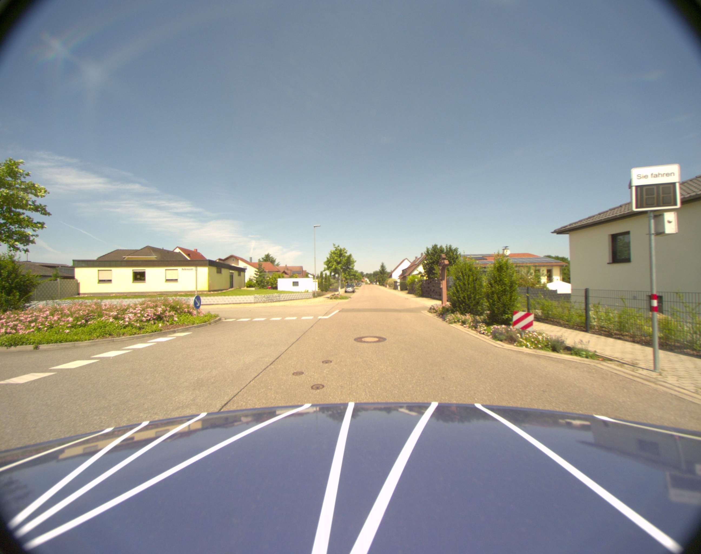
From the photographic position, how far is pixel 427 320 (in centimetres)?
1085

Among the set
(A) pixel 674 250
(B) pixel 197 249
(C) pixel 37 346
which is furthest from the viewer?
(B) pixel 197 249

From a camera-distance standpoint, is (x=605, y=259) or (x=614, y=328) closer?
(x=614, y=328)

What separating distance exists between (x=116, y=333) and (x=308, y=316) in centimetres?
709

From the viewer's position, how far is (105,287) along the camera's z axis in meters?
24.5

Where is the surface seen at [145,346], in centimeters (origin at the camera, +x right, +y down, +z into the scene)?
(-599, 193, 714)

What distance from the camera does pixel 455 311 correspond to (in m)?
9.74

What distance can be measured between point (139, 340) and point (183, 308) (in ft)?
10.9

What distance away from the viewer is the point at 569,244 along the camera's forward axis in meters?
13.7

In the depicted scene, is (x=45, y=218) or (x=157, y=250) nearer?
(x=45, y=218)

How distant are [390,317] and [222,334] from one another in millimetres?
7103

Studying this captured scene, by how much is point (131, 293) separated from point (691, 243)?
38029mm

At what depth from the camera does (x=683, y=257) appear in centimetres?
897

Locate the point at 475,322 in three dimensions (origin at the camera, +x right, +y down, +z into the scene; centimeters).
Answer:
(434, 149, 866)

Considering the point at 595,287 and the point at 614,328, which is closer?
the point at 614,328

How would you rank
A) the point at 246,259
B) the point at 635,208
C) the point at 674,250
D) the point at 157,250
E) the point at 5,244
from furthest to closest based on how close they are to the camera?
the point at 246,259, the point at 157,250, the point at 5,244, the point at 674,250, the point at 635,208

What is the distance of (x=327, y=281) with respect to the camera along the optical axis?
43624mm

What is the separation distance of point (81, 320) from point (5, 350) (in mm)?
1594

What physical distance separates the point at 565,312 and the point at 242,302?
2085cm

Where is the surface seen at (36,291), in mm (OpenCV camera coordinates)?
(-12448, 454, 9707)

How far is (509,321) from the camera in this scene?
6.89m

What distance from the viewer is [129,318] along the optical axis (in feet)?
27.7

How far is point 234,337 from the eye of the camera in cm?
798
